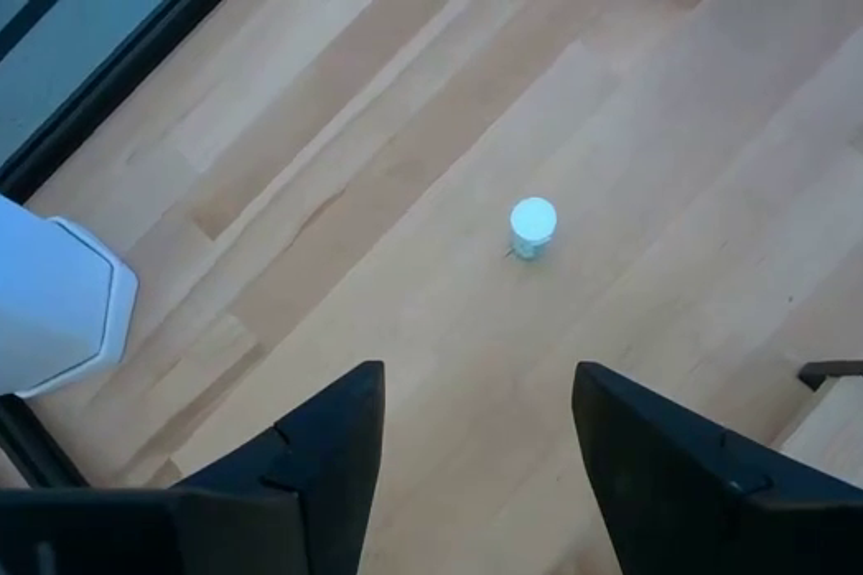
Query: Keeping the white-capped bottle where it is, which way must the pot near [12, 305] be moved to reach it, right or left?
Result: right
Query: Would the fingertips go beyond being level with the white-capped bottle if the gripper moved 0.1 meters the way it points? (Y/N)
Result: N
